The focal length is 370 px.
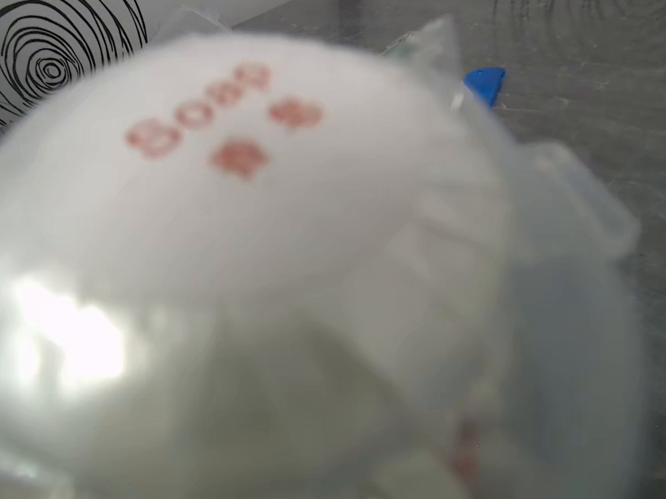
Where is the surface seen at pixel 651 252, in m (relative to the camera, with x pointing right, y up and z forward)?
(0.151, -0.001, 0.215)

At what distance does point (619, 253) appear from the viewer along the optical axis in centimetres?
21.8

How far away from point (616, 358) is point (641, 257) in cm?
5.8

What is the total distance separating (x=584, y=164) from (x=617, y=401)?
14.7 cm

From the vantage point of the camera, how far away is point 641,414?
0.17 m

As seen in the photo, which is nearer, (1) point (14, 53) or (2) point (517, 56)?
(2) point (517, 56)

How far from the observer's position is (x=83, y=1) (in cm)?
44.4

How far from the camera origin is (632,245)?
0.719ft

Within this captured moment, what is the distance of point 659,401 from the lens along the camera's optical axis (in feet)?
0.55

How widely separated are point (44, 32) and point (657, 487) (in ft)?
2.17

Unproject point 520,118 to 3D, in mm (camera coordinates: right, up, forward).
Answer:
(133, 90, 304)

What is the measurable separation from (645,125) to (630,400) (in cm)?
19.5

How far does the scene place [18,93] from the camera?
435 millimetres

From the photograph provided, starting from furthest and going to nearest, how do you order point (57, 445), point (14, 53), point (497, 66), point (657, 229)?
1. point (14, 53)
2. point (497, 66)
3. point (657, 229)
4. point (57, 445)

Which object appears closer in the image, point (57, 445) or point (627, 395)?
point (57, 445)

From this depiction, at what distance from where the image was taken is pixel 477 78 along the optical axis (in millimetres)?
337

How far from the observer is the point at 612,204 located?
0.783ft
